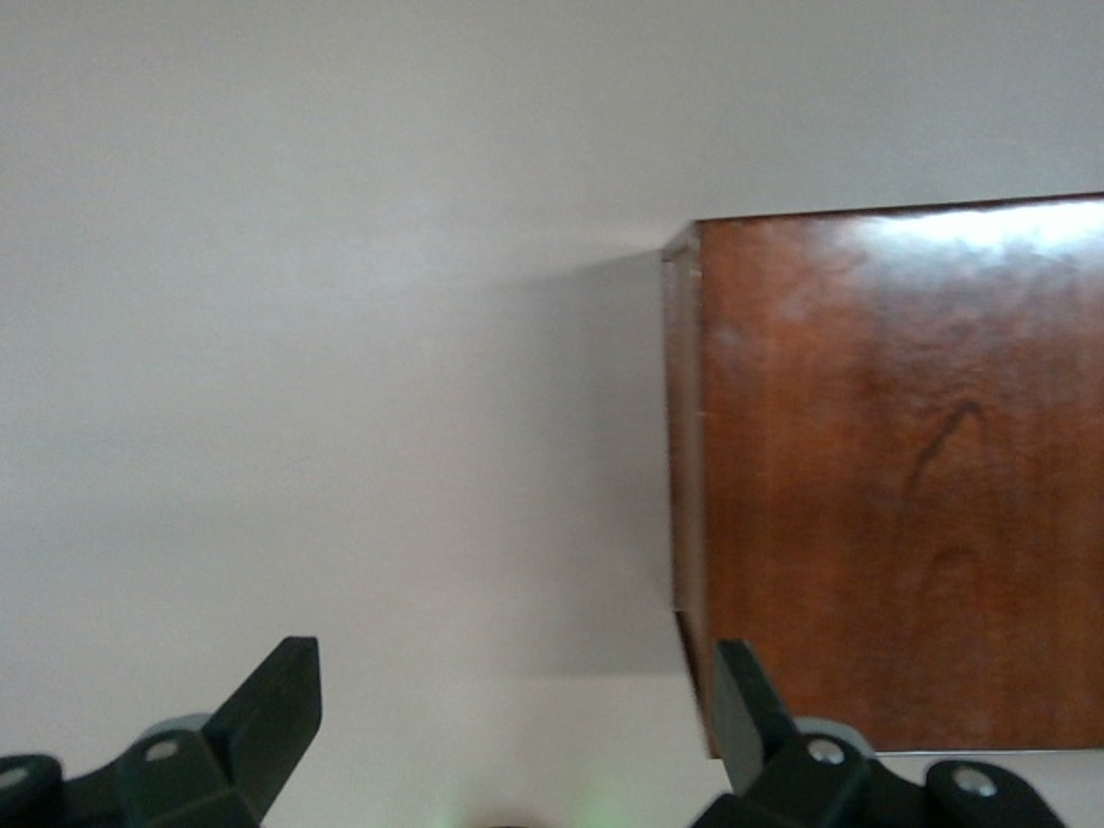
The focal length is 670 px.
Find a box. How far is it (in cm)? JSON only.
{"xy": [897, 466], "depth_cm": 39.8}
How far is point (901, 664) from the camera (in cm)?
41.9
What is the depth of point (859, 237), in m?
0.377
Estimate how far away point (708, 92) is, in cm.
56.4
